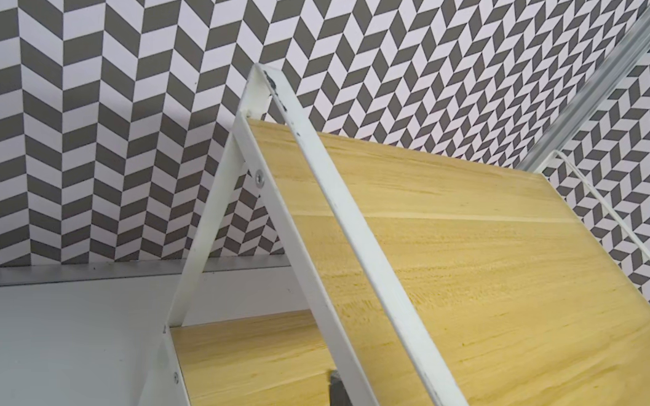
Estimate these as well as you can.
Along the camera's optical axis, how much farther is point (294, 16) than point (537, 235)?
approx. 13.4 cm
Along the camera's optical axis, how much farther is point (337, 51) than point (458, 183)?
approx. 18.3 cm
Along the camera's optical axis, how much farther is point (625, 146) than point (546, 339)?
approx. 46.4 cm
Guess how far point (620, 298) is from the lens.
approx. 27.4 cm
How much distance lies between point (546, 339) and point (537, 235), point to point?
approx. 9.7 cm
